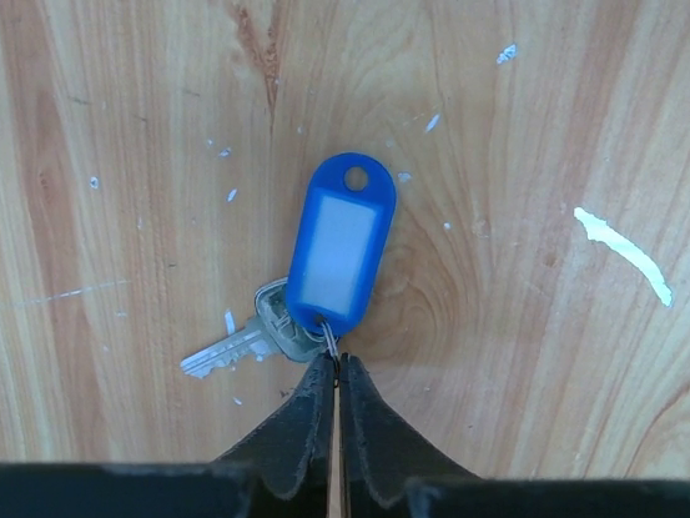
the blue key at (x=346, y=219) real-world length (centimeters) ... 5
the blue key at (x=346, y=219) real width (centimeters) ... 2
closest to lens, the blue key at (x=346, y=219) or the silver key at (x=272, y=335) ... blue key
